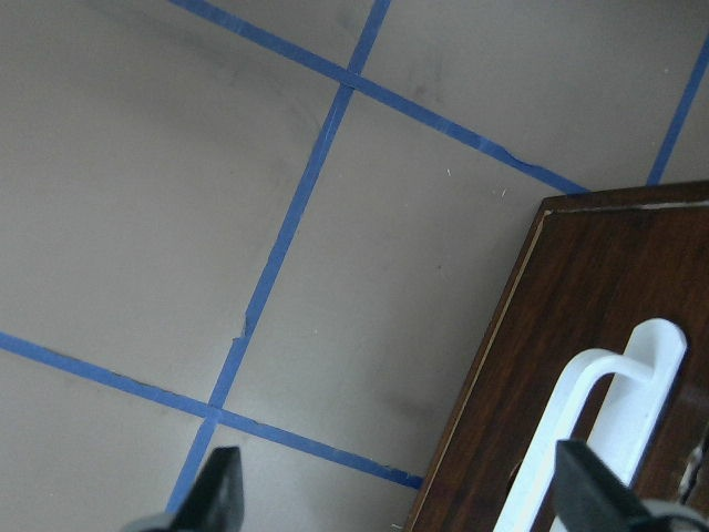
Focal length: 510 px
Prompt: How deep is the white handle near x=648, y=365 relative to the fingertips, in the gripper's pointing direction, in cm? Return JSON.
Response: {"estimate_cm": 5.3}

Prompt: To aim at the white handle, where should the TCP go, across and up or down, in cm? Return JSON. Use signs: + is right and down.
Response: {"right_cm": 10.9, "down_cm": -1.3}

